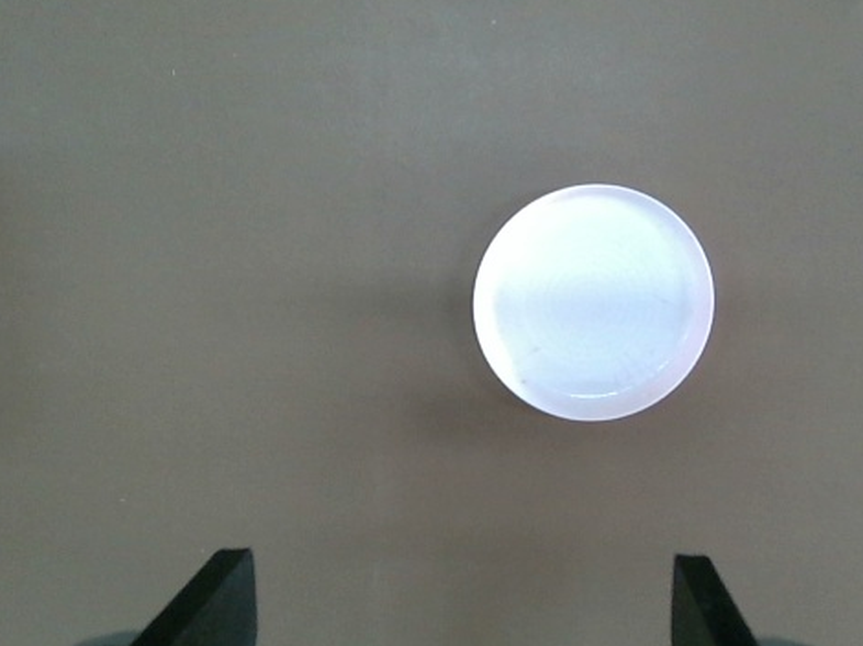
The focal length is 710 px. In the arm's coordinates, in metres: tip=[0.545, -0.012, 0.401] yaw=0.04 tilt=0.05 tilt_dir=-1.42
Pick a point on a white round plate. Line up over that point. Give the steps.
White round plate: at (595, 300)
Spot straight below the gripper: (495, 304)
Gap right in the image ≈ 0.079 m
Gap up in the image ≈ 0.002 m
Image right, in the arm's axes = (cos(yaw), sin(yaw)) = (cos(0.04), sin(0.04)) = (0.999, 0.040)
Image up, in the arm's axes = (-sin(yaw), cos(yaw)) = (-0.040, 0.999)
Move = gap right × image right + gap up × image up = 0.079 × (0.999, 0.040) + 0.002 × (-0.040, 0.999) = (0.079, 0.005) m
Goal = tip + move = (0.545, -0.012) + (0.079, 0.005) = (0.624, -0.007) m
Distance to move = √(0.079² + 0.005²) = 0.079 m
Lined up before the move (within 0.02 m)? 0.079 ≥ 0.02, so no
